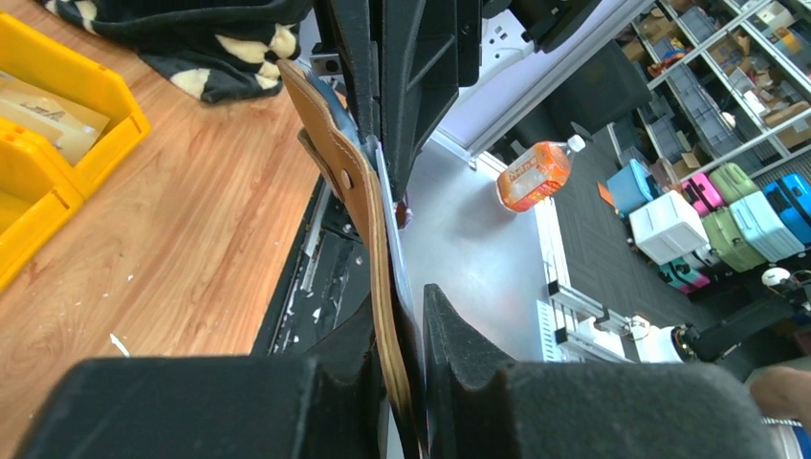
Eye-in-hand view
In the pointing direction, the distance still to close between the jaws and the yellow three-compartment bin at <46, 186> is 17.7cm.
The side of the gripper that the yellow three-compartment bin at <46, 186> is on is the left.
